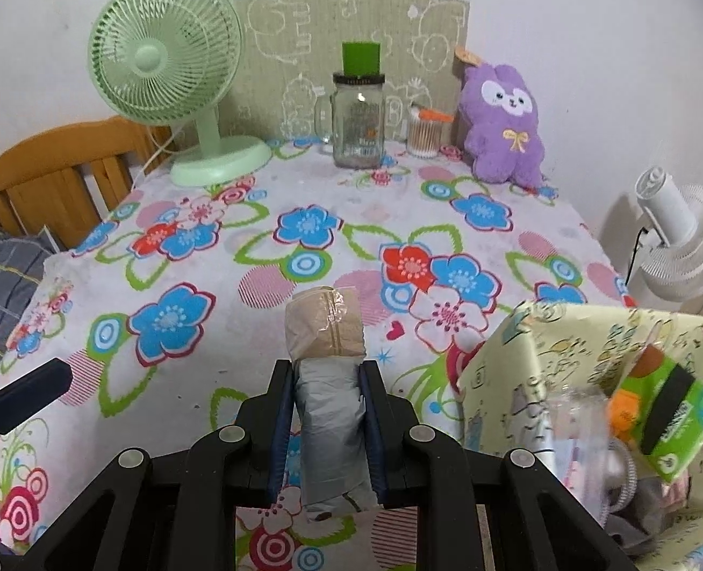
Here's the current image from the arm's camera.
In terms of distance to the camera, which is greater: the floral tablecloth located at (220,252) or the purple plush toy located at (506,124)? the purple plush toy
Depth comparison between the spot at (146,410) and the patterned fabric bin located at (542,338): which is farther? the spot at (146,410)
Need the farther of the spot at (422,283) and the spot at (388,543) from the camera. the spot at (422,283)
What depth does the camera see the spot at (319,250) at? ~0.330m
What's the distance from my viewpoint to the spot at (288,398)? ~0.102m
